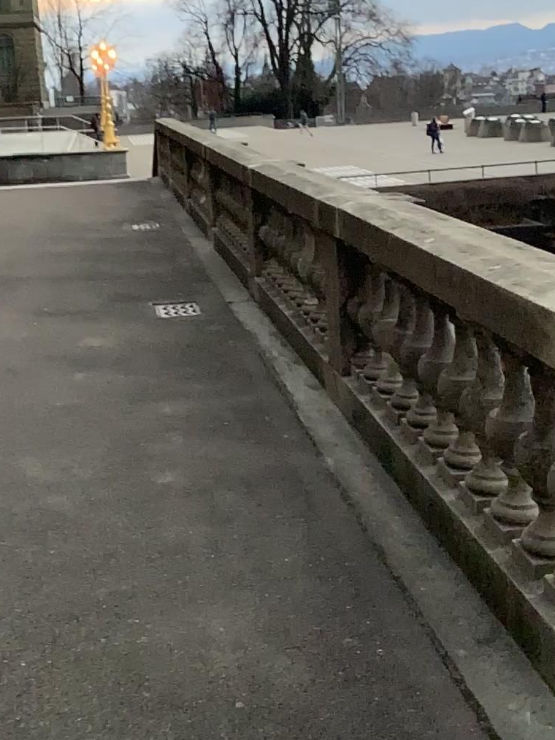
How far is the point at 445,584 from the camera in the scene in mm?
3916

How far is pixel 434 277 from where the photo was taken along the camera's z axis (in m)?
3.92

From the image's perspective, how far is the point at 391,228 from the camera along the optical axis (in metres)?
4.40

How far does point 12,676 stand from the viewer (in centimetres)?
339

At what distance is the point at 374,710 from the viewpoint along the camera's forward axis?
3191mm

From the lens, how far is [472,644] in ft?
11.5

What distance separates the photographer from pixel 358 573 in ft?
13.2

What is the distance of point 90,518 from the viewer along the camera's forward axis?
4563 millimetres

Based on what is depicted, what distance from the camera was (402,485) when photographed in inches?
187
